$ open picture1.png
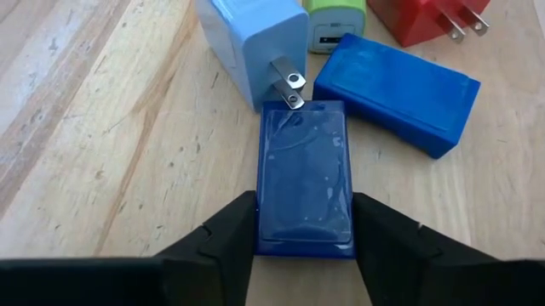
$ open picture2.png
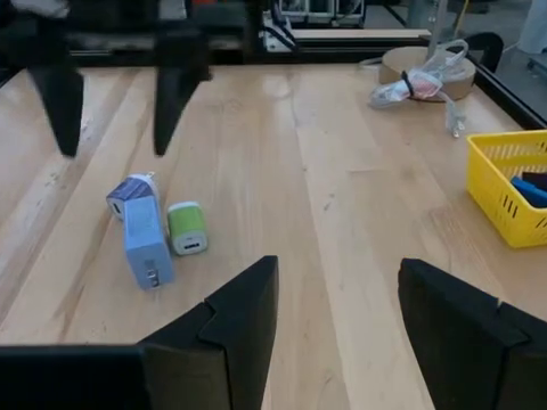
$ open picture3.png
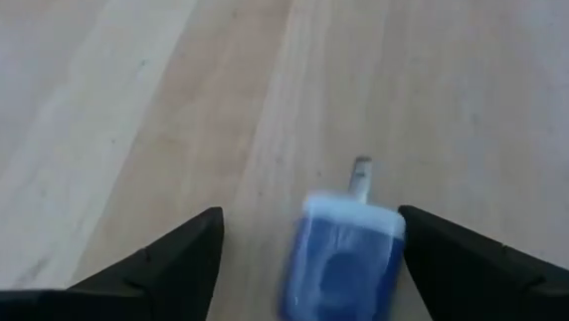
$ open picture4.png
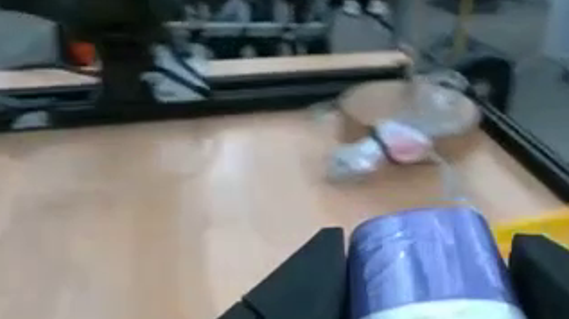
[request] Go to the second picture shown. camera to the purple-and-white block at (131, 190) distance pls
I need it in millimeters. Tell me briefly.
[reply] 344 millimeters or so.
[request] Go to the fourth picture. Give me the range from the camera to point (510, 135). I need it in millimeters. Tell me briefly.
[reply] Around 562 millimeters.
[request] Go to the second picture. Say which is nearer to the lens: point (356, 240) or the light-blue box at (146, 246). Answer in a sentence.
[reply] The light-blue box at (146, 246) is closest.
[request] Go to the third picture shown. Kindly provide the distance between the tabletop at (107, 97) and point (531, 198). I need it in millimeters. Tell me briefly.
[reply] Approximately 169 millimeters.
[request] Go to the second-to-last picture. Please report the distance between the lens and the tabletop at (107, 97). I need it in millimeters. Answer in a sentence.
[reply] The tabletop at (107, 97) sits about 136 millimeters away.
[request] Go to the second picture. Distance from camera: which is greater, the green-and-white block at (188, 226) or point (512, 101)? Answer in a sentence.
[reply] Point (512, 101) is deeper.
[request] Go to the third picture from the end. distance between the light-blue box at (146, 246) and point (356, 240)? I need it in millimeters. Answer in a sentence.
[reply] The distance is about 176 millimeters.
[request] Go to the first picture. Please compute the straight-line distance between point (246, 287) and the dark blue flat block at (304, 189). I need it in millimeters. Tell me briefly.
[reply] Roughly 36 millimeters in a straight line.
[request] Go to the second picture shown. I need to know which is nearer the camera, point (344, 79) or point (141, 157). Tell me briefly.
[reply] Looks like point (141, 157).
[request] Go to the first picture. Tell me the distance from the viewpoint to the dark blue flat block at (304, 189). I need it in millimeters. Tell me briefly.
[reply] Approximately 95 millimeters.
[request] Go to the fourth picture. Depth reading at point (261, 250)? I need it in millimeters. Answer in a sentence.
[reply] I'd estimate 439 millimeters.
